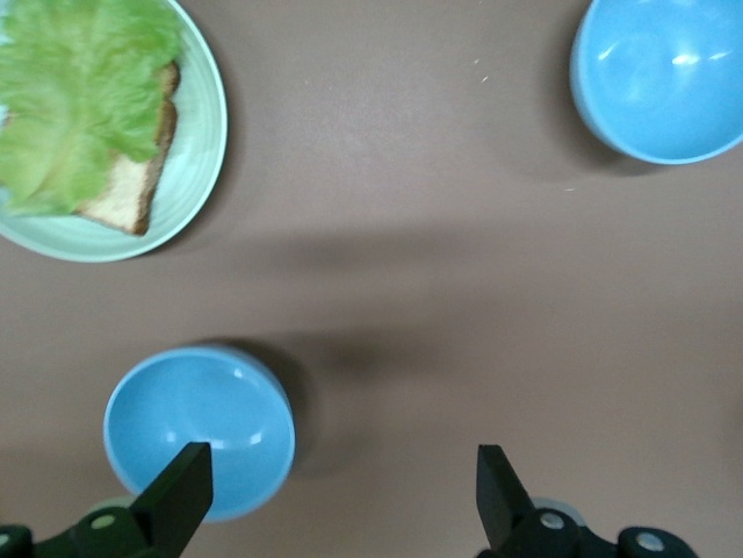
[request] What's the approach distance from the fingertips to the blue bowl at (656, 64), in metres? Just the number.
[reply] 0.171
[request] Is the blue bowl at (656, 64) sitting left or right of the fingertips?
[reply] right
[request] How far should the end effector advance along its axis to be level with the green plate at (76, 238), in metres? Just the number.
[reply] 0.167
[request] How far must the end effector travel sideways and vertically to aim directly at the green plate at (76, 238), in metres?
[reply] 0.207 to the left and 0.081 up
